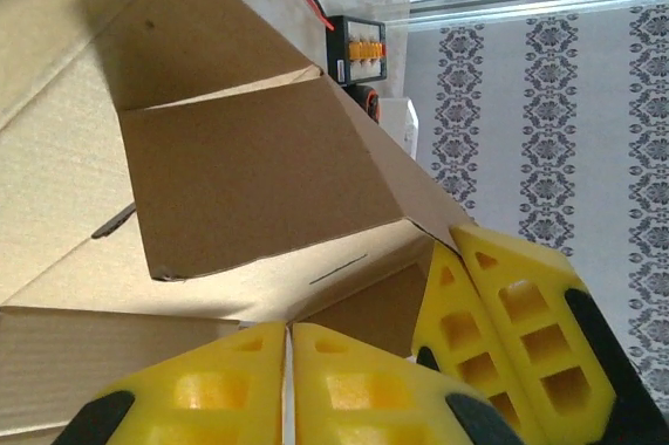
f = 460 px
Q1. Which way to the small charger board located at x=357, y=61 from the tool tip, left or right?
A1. right

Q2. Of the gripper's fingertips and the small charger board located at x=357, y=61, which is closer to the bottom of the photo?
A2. The gripper's fingertips

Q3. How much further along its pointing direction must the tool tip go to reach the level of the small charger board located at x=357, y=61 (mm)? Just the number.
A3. 409

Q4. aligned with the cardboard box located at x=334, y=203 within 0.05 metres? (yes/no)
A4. Yes

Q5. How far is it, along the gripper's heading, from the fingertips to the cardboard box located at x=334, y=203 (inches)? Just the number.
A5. 1.1

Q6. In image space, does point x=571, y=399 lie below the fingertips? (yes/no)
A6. Yes

